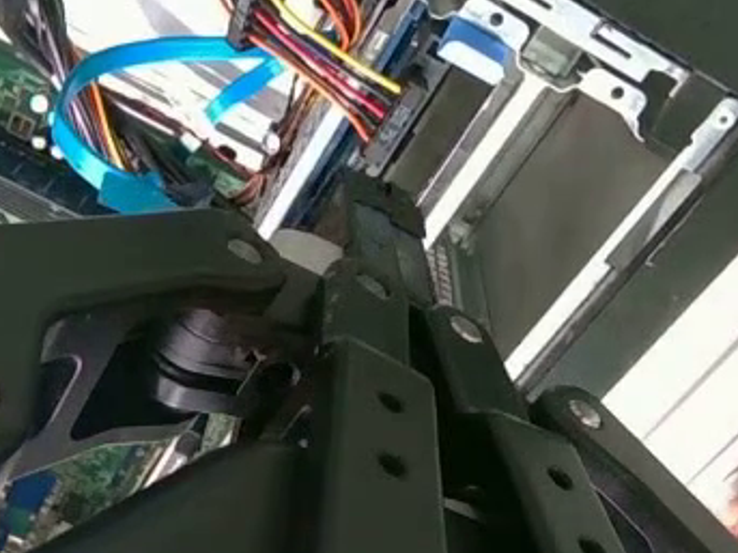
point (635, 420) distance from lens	47 centimetres
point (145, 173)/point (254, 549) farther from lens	Point (145, 173)
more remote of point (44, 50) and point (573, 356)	Point (44, 50)
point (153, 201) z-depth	20 centimetres
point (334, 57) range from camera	22 centimetres
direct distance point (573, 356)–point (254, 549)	18 centimetres
